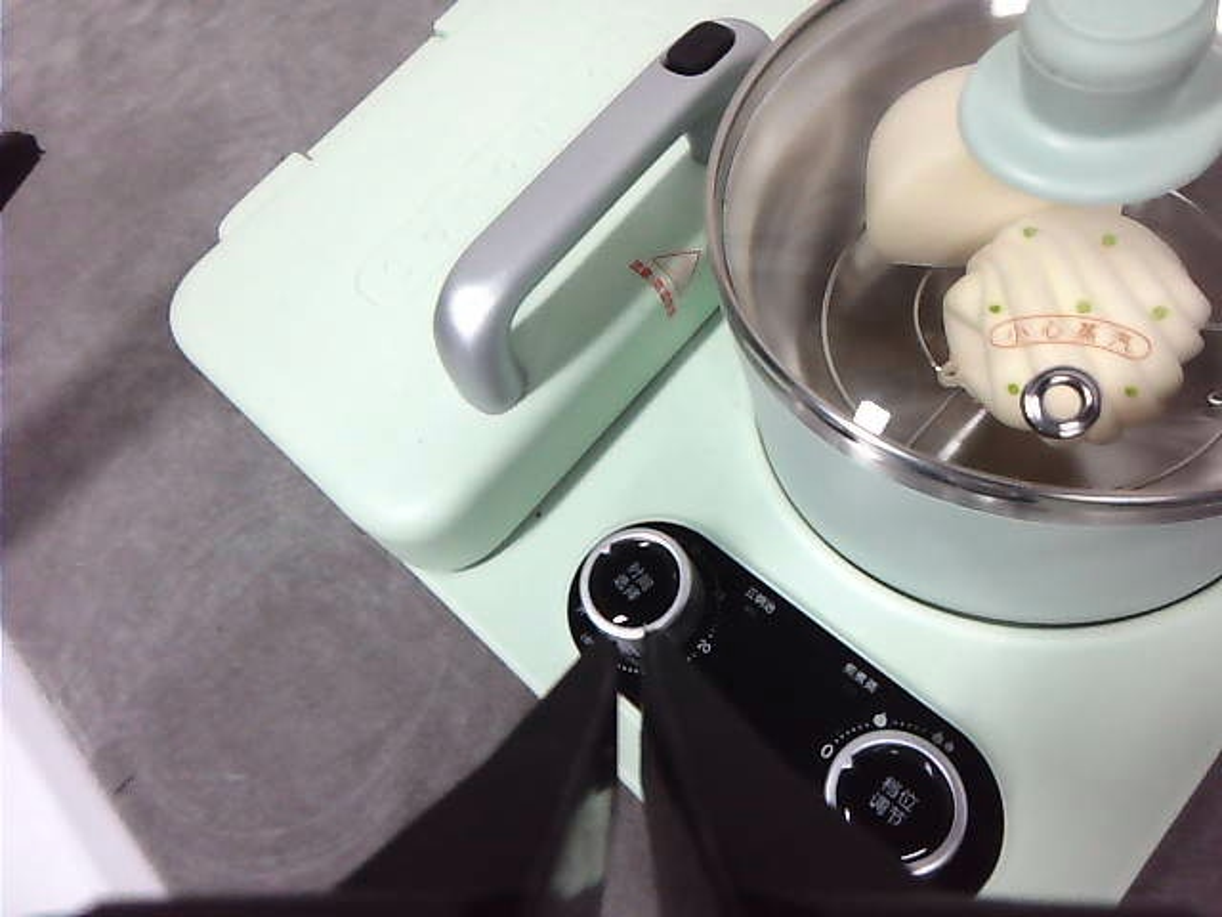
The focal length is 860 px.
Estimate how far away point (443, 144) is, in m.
0.32
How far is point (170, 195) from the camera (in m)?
0.49
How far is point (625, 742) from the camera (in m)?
0.24
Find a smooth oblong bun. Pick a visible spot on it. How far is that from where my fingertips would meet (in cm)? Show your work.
Where the fingertips would meet: at (633, 662), depth ≈ 12.3 cm
Smooth oblong bun: at (936, 172), depth ≈ 21.8 cm
Ahead = object depth - fingertip depth = 21.8 - 12.3 = 9.5 cm
Right of the fingertips ≈ 7.7 cm
Down from the fingertips ≈ -10.1 cm
Distance = sqrt(ahead^2 + right^2 + down^2) = sqrt(9.5^2 + 7.7^2 + (-10.1)^2) = 15.9 cm
